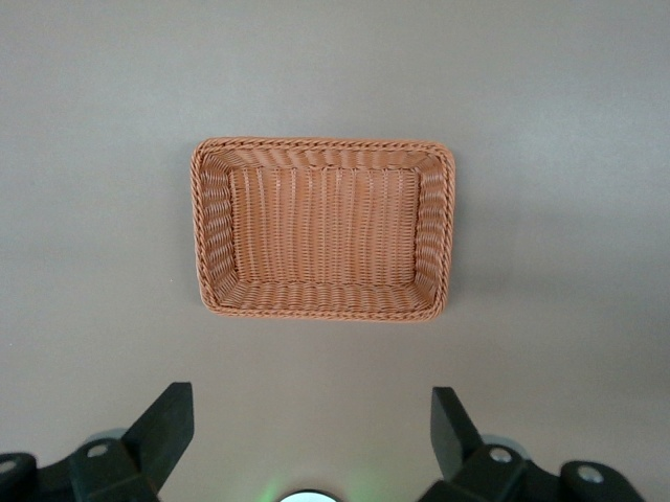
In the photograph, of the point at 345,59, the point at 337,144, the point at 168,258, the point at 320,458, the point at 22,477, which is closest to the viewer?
the point at 22,477

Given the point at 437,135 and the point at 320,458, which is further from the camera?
the point at 320,458

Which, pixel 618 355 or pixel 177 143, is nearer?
pixel 177 143

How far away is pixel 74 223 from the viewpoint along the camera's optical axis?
613mm

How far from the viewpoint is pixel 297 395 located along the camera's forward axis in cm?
66.9

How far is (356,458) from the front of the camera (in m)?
0.693

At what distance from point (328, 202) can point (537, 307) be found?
1.188 feet

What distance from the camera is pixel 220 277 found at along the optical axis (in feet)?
1.951

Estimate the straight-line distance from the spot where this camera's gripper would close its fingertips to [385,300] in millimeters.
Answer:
437

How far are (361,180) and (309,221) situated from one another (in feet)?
0.317

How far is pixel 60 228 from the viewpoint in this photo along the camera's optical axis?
61.5 cm

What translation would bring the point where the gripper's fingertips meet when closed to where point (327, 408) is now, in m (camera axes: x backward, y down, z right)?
(-0.509, 0.192, -0.008)

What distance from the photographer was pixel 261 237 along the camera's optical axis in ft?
1.989

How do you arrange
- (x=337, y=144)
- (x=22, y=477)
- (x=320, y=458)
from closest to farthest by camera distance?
(x=22, y=477)
(x=337, y=144)
(x=320, y=458)

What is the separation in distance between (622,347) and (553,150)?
1.102 ft

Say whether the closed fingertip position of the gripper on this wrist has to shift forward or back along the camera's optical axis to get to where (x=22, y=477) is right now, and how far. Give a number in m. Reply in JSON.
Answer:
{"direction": "back", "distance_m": 0.067}

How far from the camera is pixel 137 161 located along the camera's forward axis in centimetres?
59.0

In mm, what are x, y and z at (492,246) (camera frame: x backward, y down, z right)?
(-606, -14, 231)

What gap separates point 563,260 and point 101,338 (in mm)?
738

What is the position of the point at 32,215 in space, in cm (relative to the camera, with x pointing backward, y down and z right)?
(-61.2, -6.0, -46.5)

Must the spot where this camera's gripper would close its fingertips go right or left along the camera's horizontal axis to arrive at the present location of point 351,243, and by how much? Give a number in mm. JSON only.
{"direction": "right", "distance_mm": 29}

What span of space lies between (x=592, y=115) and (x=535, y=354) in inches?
14.33

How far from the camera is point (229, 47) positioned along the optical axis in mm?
552

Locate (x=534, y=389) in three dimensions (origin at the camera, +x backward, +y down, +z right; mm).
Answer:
(-656, 219, 319)

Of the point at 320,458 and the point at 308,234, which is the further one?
the point at 320,458

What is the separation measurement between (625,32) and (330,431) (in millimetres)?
729

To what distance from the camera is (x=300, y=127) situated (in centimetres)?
57.4
